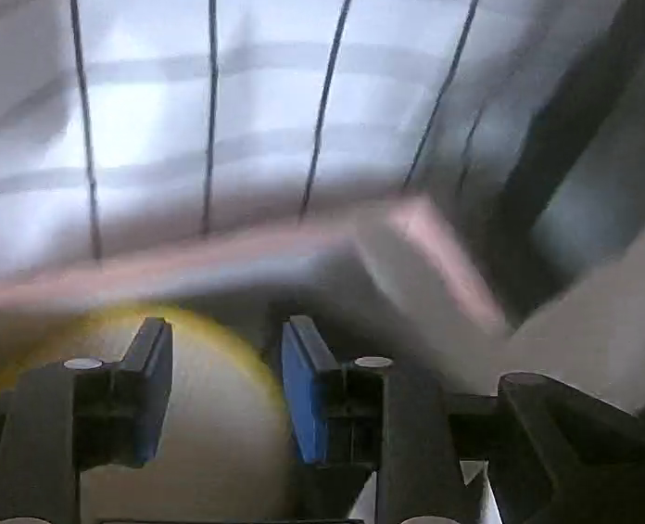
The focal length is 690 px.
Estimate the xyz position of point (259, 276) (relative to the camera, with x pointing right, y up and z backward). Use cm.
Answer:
(-2.3, -0.6, -26.0)

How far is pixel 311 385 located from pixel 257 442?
13.3 centimetres

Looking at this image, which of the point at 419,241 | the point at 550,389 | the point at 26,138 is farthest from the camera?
the point at 419,241

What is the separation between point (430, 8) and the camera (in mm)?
236

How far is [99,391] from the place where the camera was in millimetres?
102

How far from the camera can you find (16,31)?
7.40 inches

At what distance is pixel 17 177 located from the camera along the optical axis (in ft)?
0.75

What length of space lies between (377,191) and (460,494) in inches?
9.40

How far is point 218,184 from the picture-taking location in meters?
0.27

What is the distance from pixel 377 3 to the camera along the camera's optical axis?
233 millimetres

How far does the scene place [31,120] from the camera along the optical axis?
8.51 inches

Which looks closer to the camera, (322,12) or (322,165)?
(322,12)

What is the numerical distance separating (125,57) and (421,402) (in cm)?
17.6

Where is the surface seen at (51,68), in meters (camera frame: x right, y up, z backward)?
(-0.089, 0.063, -0.209)

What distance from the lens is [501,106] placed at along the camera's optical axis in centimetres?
29.7

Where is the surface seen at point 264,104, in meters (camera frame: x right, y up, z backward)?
(-0.022, 0.060, -0.258)

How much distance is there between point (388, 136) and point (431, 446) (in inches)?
8.57

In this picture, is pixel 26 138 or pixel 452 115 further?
pixel 452 115

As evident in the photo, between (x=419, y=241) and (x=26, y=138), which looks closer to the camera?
(x=26, y=138)

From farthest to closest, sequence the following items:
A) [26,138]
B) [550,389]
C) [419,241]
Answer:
[419,241]
[26,138]
[550,389]

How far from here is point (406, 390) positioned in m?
0.10

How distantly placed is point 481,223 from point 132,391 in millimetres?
270

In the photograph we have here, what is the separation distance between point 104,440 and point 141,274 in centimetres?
13.4
